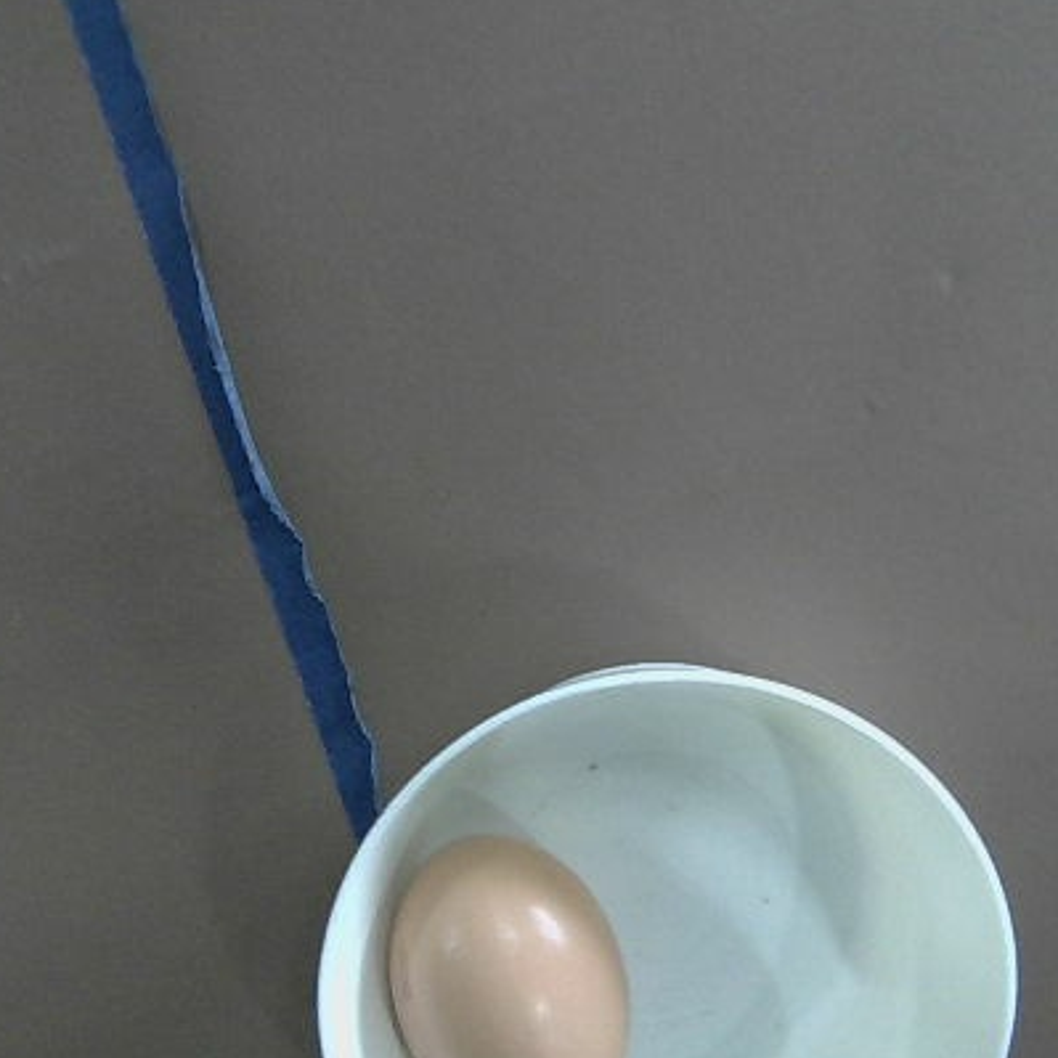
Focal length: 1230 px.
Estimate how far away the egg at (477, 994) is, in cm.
23.0
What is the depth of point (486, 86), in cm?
23.6
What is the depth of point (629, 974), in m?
0.26
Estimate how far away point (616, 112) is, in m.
0.24
